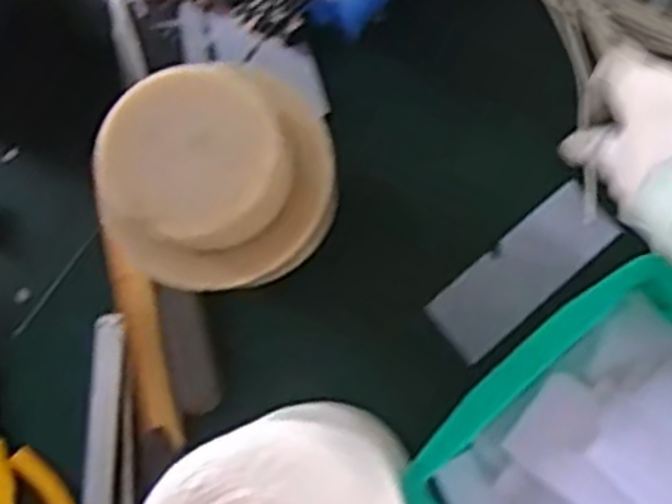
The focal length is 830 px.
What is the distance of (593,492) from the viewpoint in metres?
0.421

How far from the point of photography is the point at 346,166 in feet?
1.734

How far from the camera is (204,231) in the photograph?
0.381 m

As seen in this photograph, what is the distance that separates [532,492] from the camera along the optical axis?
430 mm

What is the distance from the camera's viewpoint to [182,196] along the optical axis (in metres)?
0.376

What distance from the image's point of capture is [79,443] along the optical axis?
1.724 feet

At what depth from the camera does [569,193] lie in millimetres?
500

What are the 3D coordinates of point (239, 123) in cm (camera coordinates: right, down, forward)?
(-4.1, -5.9, 37.5)

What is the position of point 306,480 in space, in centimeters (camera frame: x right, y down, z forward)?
(-0.8, 8.6, 34.4)

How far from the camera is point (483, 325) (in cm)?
49.4

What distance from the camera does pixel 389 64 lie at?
54.6 cm

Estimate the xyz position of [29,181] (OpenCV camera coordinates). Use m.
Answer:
(-0.189, -0.049, 0.561)

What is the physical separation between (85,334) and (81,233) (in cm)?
6.1
